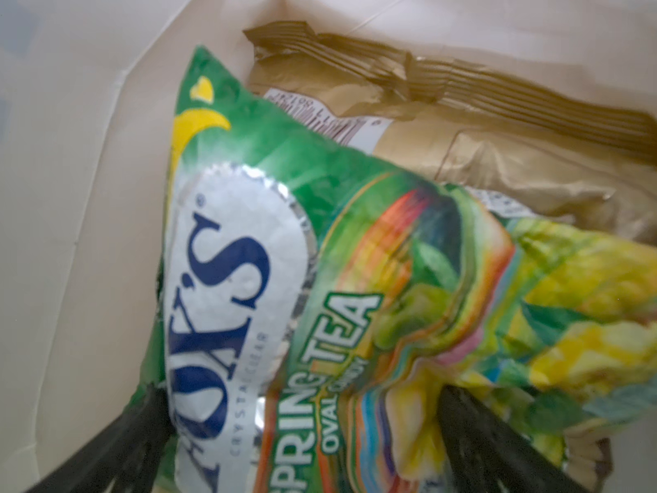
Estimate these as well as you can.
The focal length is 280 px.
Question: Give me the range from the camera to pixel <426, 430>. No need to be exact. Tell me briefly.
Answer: Estimated at 8 centimeters.

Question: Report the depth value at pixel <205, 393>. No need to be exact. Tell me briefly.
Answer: It's roughly 6 centimeters from the lens.

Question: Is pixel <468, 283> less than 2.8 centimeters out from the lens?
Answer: No

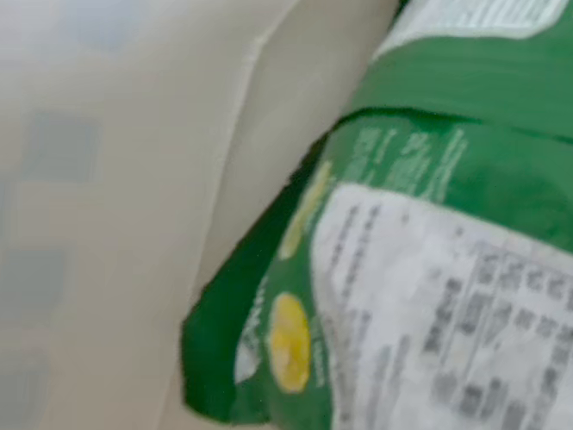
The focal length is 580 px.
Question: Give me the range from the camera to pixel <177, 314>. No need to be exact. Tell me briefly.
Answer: Estimated at 14 centimeters.

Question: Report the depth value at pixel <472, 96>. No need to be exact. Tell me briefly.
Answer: It's roughly 8 centimeters from the lens.

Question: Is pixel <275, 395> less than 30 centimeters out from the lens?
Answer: Yes

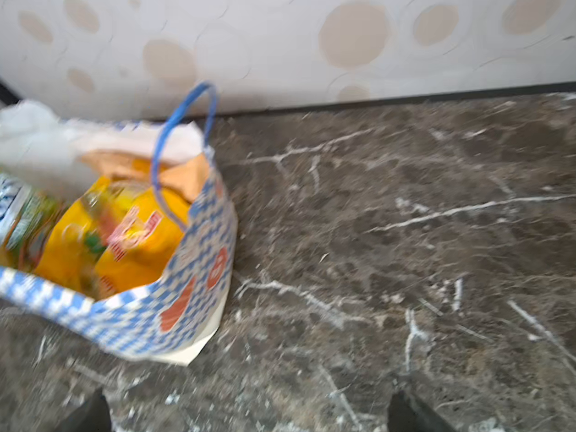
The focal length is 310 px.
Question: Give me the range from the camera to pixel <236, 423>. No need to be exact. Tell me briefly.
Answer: Estimated at 39 centimeters.

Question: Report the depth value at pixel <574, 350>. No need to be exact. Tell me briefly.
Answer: It's roughly 37 centimeters from the lens.

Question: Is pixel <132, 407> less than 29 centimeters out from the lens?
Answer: No

